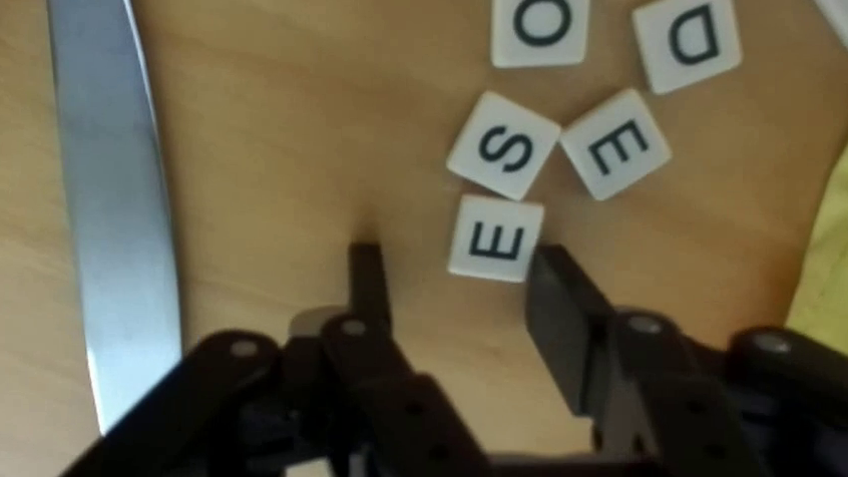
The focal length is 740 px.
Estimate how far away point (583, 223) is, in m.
0.165
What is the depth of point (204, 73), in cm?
15.0
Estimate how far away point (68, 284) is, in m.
0.165
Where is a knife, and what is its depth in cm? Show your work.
Pixel: (109, 146)
Opposite edges: (59, 136), (156, 123)
Size in the image = √((156 - 59)² + (136 - 123)²) = 98 px
True size ≈ 2.0 cm
Distance from the camera = focal length × true size / size in the image = 740 × 2.0 / 98 = 15.1 cm
